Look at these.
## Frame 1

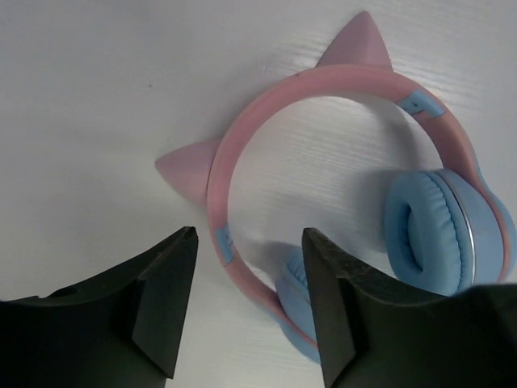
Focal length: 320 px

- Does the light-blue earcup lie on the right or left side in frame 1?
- Right.
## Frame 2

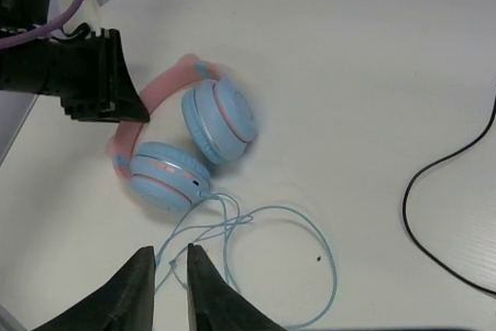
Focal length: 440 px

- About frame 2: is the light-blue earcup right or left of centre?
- Left.
